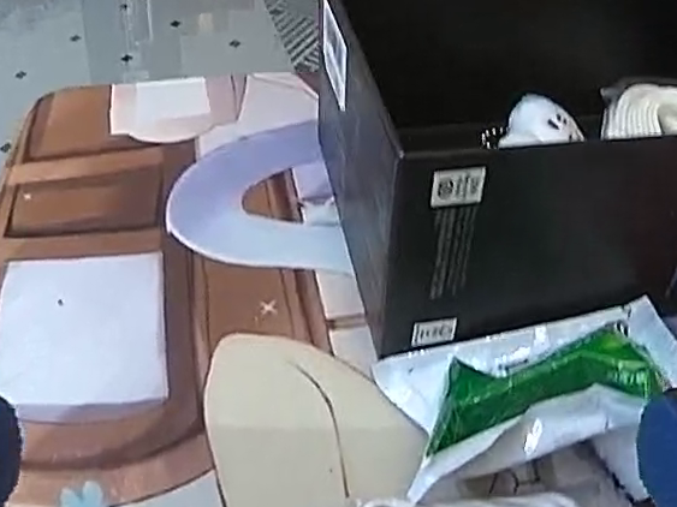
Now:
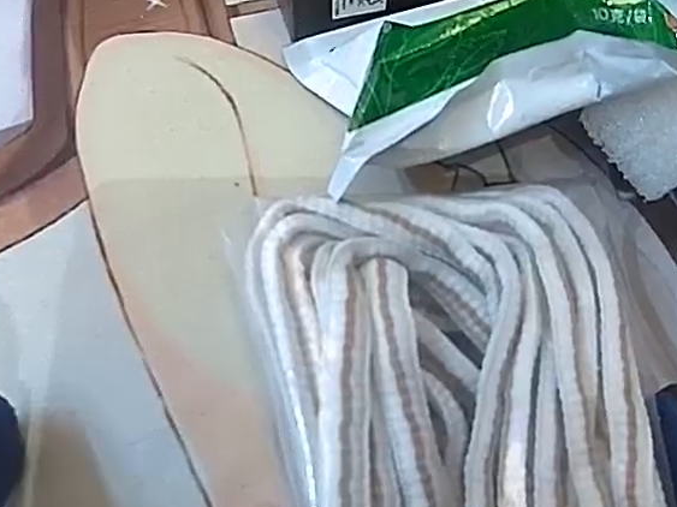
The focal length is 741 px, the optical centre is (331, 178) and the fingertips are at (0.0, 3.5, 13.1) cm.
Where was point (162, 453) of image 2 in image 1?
out of view
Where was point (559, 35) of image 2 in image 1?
[581, 387]
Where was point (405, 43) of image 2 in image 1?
[471, 391]
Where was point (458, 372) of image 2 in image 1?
out of view
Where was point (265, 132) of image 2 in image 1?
[355, 434]
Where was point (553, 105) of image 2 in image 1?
[574, 434]
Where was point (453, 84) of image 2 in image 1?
[502, 422]
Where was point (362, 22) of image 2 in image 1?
[435, 349]
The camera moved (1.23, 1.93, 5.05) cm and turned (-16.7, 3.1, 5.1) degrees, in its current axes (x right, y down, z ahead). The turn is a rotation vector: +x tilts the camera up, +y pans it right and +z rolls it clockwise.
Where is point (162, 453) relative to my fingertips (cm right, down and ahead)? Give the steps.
In image 1: out of view, so can't triangulate
Depth ≈ 11.2 cm
Right of the camera ≈ -2.7 cm
Down from the camera ≈ 4.5 cm
From the fingertips = (right, down, depth) − fingertips = (-2.7, 4.5, 11.2) − (0.0, 3.5, 13.1) = (-2.7, 1.0, -1.9) cm
Between the fingers? maybe
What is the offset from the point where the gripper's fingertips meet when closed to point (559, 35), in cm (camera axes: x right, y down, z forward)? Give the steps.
In image 1: (581, 387)
Lens distortion: too large to triangulate
Depth ≈ 11.6 cm
Right of the camera ≈ 3.7 cm
Down from the camera ≈ -2.4 cm
From the fingertips = (right, down, depth) − fingertips = (3.7, -2.4, 11.6) − (0.0, 3.5, 13.1) = (3.7, -5.9, -1.5) cm
Between the fingers? no
